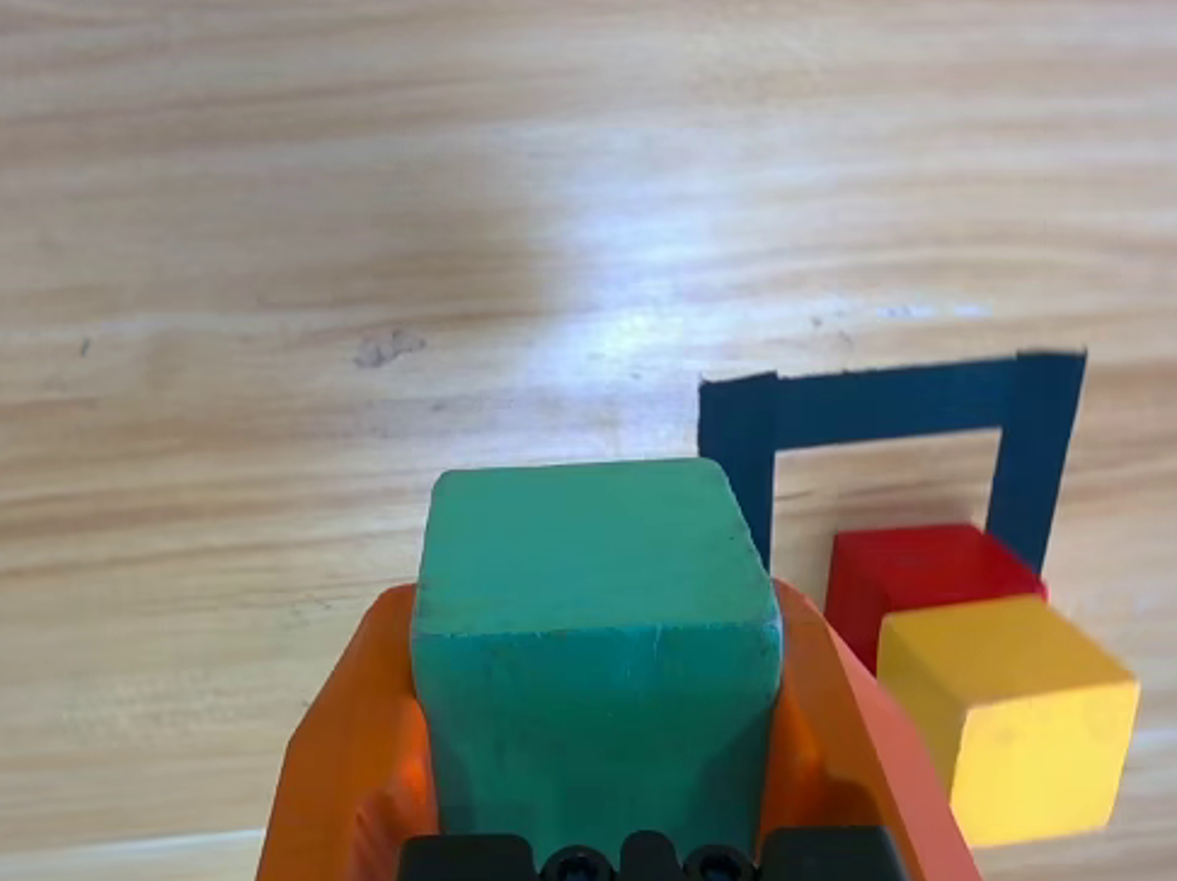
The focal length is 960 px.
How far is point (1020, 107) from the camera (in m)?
0.217
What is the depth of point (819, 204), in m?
0.223
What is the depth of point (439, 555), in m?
0.118
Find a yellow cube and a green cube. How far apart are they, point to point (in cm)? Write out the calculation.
Yellow cube: at (1011, 712), depth ≈ 19.7 cm
Green cube: at (594, 640), depth ≈ 10.4 cm
Difference in the image plane ≈ 9.6 cm
Depth difference = 19.7 - 10.4 = 9.3 cm
Total distance = √(difference in the image plane² + depth difference²) = √(9.6² + 9.3²) = 13.4 cm
